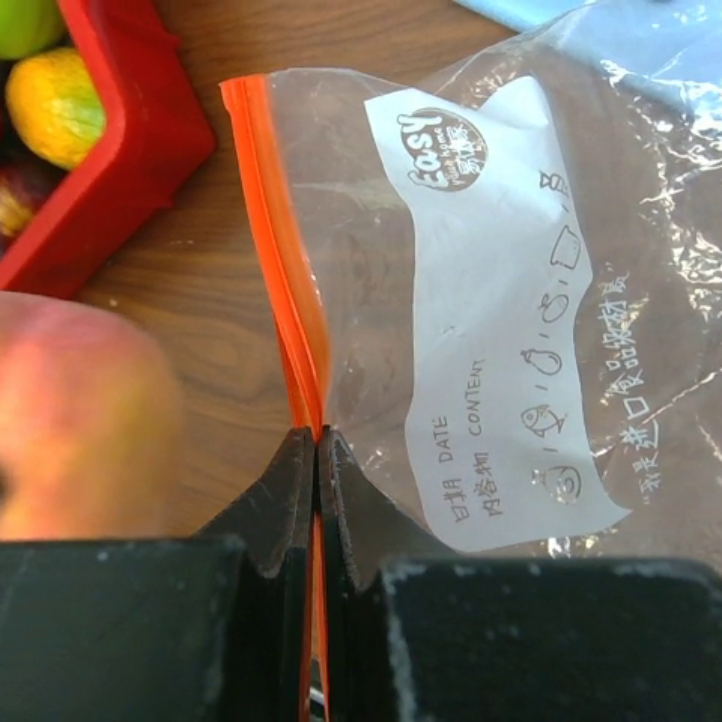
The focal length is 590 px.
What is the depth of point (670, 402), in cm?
22.1
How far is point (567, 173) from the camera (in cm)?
22.4
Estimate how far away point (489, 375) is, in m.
0.238
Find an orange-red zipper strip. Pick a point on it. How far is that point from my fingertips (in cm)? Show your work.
Where the fingertips would meet: pixel (317, 441), depth ≈ 14.9 cm
Orange-red zipper strip: pixel (282, 256), depth ≈ 14.3 cm
Forward = object depth − fingertip depth = 14.3 − 14.9 = -0.6 cm
Right of the fingertips ≈ -0.9 cm
Down from the fingertips ≈ -4.5 cm
Total distance = √(forward² + right² + down²) = √((-0.6)² + (-0.9)² + (-4.5)²) = 4.6 cm
